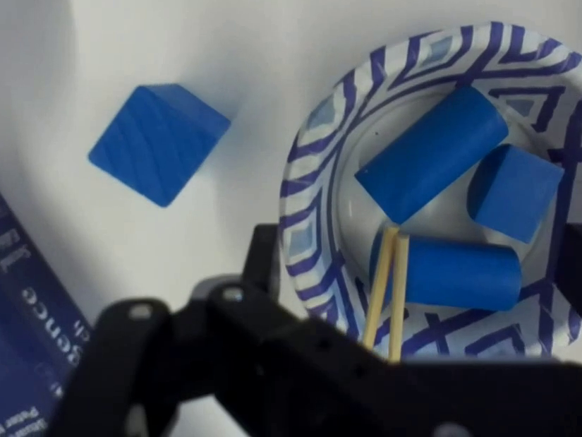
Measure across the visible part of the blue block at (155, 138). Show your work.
Actual size ≈ 3.0 cm
Endpoints: (118, 111), (197, 168)
Size in the image = √((197 − 118)² + (168 − 111)²) = 97 px
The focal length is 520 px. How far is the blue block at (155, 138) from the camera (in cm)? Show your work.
Distance from the camera = focal length × actual size / size in the image = 520 × 3.0 / 97 = 16.1 cm
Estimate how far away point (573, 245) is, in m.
0.149
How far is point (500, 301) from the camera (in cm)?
22.7
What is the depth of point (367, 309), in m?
0.224
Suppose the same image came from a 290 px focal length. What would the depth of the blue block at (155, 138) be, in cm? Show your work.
Distance from the camera = focal length × actual size / size in the image = 290 × 3.0 / 97 = 9.0 cm
